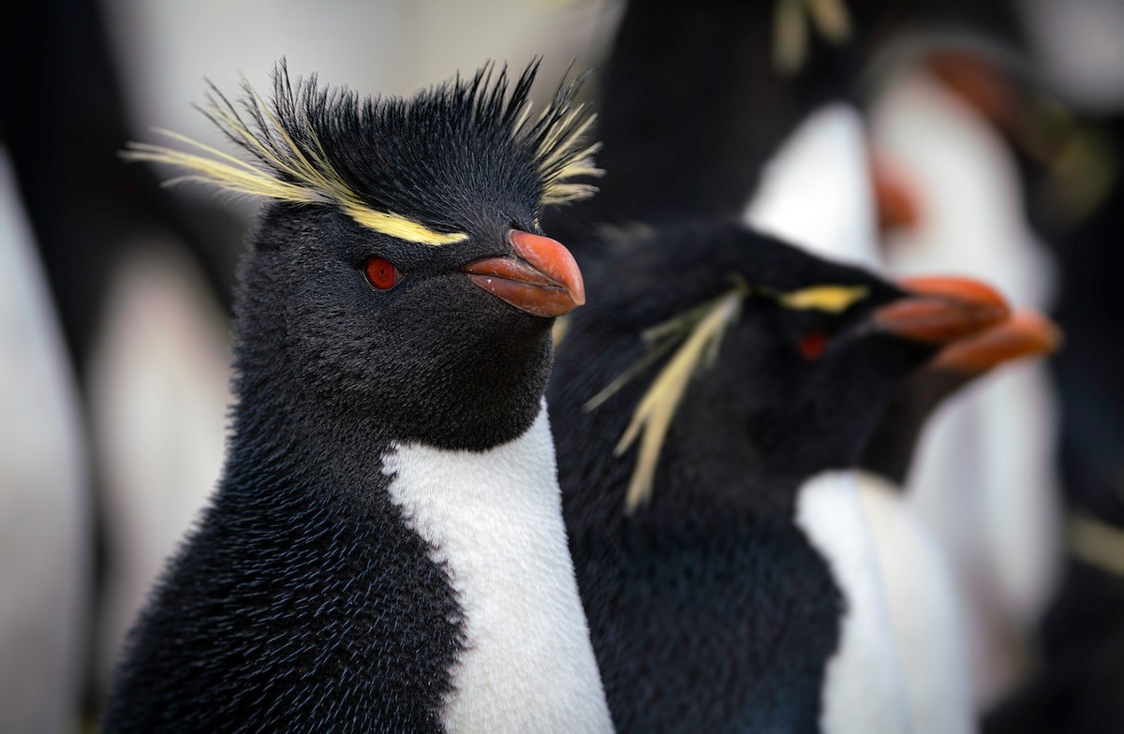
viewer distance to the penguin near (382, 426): 59.7 centimeters
